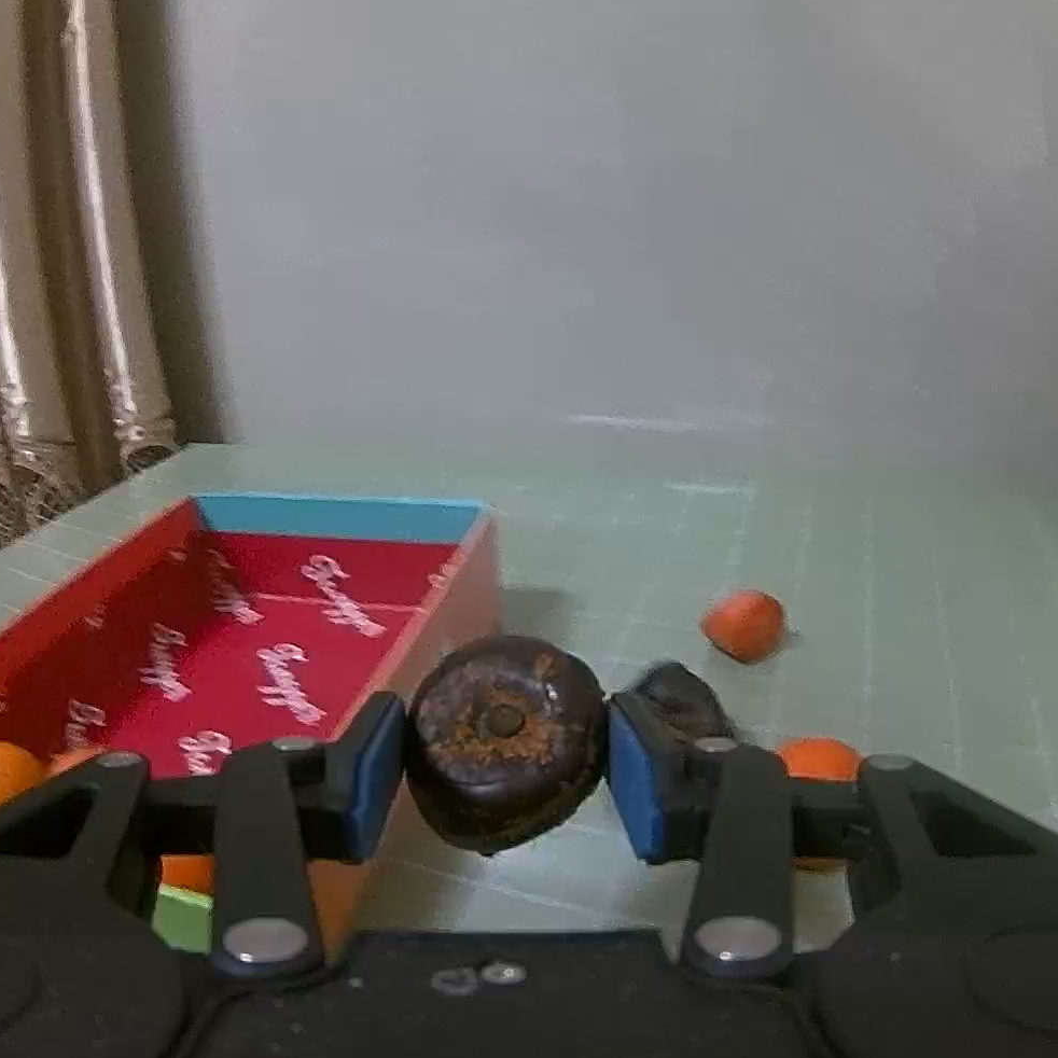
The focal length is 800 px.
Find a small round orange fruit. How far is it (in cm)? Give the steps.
Position in the image: (749, 623)
Edges: (722, 650), (774, 597)
Span in the image = √((774 - 722)² + (650 - 597)²) = 74 px
True span ≈ 3.1 cm
Depth = focal length × true span / span in the image = 800 × 3.1 / 74 = 33.5 cm
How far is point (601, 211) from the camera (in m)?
0.541
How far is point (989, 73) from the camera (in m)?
0.388
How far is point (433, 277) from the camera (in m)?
0.615
